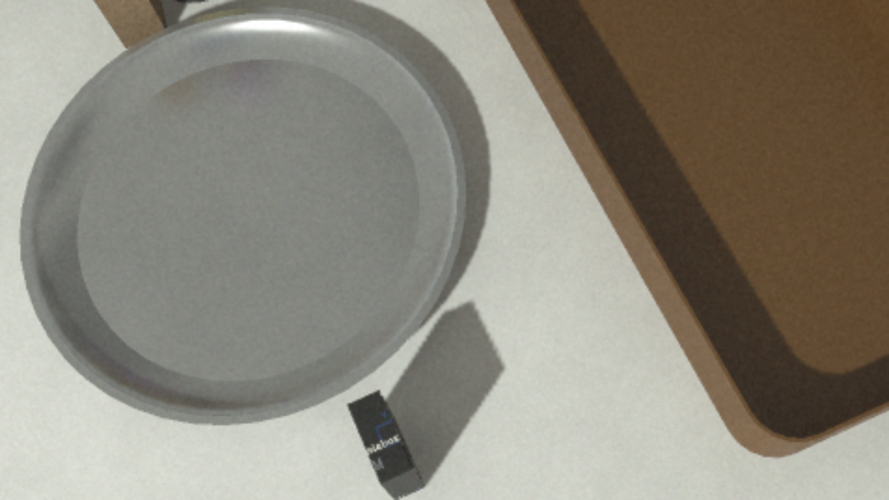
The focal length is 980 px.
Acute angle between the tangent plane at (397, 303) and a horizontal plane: 24 degrees
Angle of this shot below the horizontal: 68 degrees
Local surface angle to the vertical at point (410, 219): 88 degrees
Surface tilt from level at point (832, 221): 0 degrees
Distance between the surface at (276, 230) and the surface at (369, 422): 148 mm
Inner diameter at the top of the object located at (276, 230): 241 mm
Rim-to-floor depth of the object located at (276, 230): 15 mm
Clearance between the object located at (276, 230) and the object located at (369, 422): 18 mm
